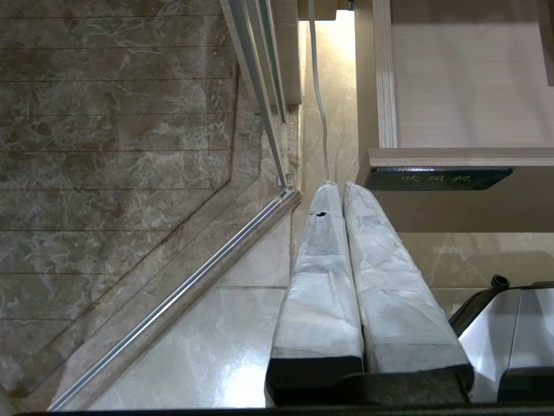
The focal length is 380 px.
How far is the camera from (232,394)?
566mm

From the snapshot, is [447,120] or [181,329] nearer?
[447,120]

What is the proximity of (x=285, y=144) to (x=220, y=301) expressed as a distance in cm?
27.2

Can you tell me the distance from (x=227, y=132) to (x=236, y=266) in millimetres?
235

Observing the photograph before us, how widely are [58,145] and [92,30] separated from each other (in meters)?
0.238

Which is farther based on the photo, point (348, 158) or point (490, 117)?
point (348, 158)

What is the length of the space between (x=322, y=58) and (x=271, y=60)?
0.245m

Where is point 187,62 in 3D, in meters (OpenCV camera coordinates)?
(-0.166, -0.269, 0.712)

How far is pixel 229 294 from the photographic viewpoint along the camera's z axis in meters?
0.607

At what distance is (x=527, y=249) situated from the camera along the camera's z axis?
1.916 ft

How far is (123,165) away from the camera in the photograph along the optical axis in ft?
2.164

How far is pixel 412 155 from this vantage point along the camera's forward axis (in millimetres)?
228

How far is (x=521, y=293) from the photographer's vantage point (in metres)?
0.373

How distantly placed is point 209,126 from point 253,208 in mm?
178

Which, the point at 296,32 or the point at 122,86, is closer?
the point at 296,32

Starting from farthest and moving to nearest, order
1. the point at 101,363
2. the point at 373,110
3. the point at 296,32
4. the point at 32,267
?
1. the point at 32,267
2. the point at 101,363
3. the point at 296,32
4. the point at 373,110

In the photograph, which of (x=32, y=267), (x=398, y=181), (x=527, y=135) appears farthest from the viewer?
(x=32, y=267)

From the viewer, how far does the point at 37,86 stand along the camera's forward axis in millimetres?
711

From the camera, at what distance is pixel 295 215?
63.7 centimetres

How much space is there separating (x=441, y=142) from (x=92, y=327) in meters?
0.564

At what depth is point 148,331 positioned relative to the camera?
571mm

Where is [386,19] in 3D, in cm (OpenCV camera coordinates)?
(9.5, -16.4, 32.1)

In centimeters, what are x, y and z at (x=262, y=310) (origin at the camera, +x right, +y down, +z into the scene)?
(-2.4, 16.2, 59.8)
